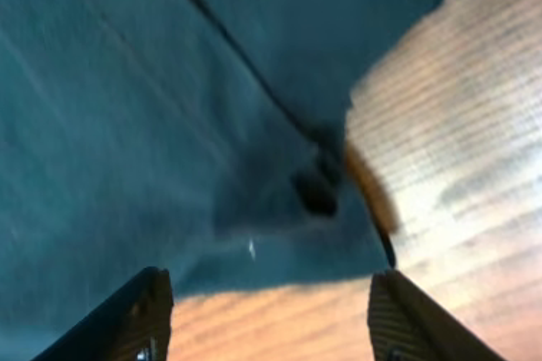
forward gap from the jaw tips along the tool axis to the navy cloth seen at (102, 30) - 7 cm.
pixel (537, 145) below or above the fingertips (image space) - Above.
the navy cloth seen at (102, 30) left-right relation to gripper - Left.
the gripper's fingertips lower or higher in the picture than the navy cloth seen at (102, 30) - Lower.
